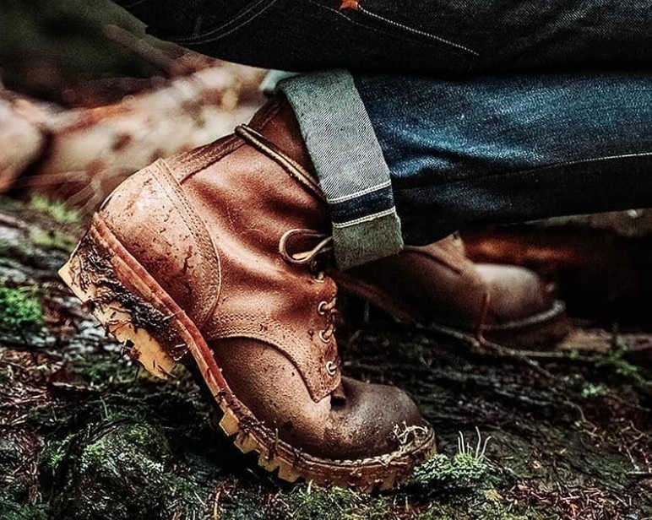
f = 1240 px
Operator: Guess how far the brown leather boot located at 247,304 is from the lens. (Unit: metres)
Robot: 0.881 m
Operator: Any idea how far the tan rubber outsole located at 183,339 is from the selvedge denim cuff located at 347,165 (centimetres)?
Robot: 16.7 cm
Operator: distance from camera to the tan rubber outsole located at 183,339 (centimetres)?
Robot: 86.0 cm
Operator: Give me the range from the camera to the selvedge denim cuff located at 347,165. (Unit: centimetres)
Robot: 86.7 cm
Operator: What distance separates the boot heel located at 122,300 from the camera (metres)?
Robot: 0.860 m
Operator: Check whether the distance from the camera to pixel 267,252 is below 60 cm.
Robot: no
